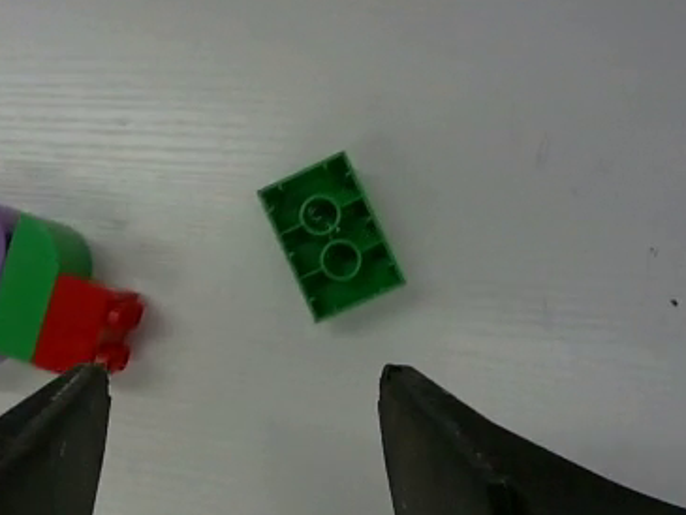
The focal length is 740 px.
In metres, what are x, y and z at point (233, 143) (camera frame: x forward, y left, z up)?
(0.265, 0.039, 0.041)

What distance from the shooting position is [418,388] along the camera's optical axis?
0.423 ft

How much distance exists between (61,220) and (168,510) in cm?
11.2

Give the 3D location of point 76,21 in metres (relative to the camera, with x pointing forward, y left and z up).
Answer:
(0.269, 0.100, 0.089)

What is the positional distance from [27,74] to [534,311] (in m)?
0.20

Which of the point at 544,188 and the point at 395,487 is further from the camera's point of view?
the point at 544,188

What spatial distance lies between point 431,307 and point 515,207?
0.04m

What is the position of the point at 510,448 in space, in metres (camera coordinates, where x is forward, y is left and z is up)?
(0.100, -0.022, -0.025)

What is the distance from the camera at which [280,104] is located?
0.872 feet

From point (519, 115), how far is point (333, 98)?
0.209 feet

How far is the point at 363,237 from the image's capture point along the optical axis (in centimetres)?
24.8

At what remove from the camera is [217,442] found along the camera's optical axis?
257mm

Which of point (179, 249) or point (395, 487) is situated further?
point (179, 249)

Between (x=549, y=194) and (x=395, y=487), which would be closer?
(x=395, y=487)

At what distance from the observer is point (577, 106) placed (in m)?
0.26

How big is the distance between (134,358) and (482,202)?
0.439 ft

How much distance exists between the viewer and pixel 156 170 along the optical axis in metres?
0.27

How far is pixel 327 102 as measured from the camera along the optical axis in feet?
0.87

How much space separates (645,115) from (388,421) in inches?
6.78

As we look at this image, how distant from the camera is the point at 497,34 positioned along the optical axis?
0.875 ft

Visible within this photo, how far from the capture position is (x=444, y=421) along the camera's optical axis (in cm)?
11.0
